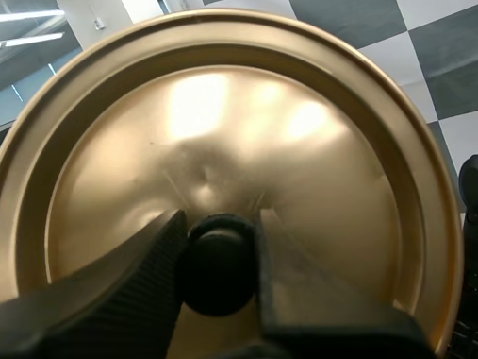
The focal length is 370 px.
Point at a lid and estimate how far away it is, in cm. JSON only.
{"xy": [204, 112], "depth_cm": 14.8}
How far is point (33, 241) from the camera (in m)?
0.14
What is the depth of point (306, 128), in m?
0.15
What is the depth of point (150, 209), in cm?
14.4
